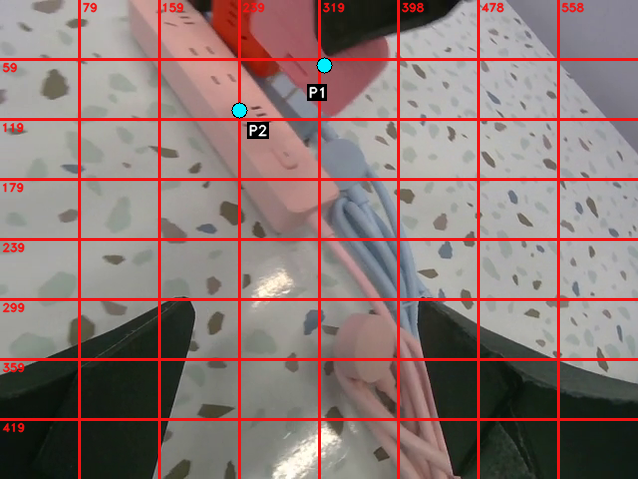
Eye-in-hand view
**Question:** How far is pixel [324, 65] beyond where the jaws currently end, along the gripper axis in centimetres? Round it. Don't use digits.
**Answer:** Eleven centimetres

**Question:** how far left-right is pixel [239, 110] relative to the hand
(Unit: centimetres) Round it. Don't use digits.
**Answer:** Five centimetres left

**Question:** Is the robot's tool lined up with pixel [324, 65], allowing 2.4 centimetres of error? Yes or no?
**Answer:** No

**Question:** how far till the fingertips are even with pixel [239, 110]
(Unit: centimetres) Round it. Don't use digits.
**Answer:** Fifteen centimetres

